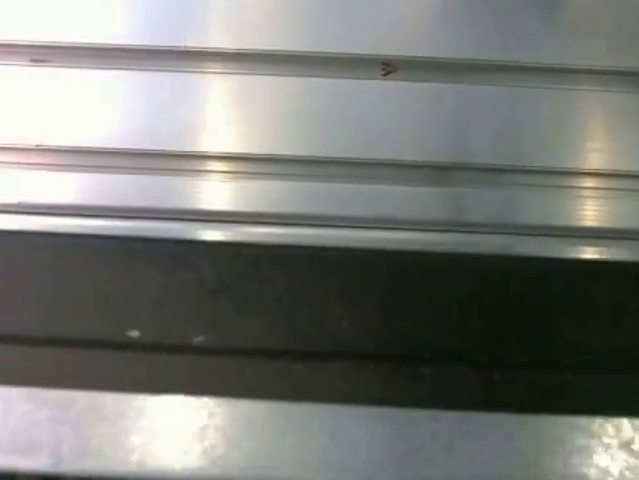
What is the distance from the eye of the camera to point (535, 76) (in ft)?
0.72

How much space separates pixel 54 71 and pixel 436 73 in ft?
0.48

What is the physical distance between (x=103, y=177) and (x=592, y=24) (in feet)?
0.64

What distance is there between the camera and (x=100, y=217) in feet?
0.75

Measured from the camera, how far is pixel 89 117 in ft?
0.76

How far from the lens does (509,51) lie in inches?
8.59

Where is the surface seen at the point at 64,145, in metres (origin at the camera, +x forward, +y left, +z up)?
(0.230, 0.096, 0.036)

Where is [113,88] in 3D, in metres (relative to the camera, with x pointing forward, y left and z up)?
(0.230, 0.078, 0.058)

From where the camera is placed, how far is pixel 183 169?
229 millimetres

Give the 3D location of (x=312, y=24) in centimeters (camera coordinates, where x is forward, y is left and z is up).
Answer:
(22.4, 0.3, 8.2)

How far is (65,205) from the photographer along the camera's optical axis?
23.0cm

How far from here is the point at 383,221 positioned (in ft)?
0.73

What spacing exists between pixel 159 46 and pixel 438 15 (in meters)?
0.11

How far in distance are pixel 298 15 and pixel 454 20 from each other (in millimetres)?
60

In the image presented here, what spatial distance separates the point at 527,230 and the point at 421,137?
5.4 centimetres

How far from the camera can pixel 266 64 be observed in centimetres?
22.7

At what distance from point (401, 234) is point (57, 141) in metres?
0.14

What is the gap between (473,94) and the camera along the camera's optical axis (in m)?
0.22
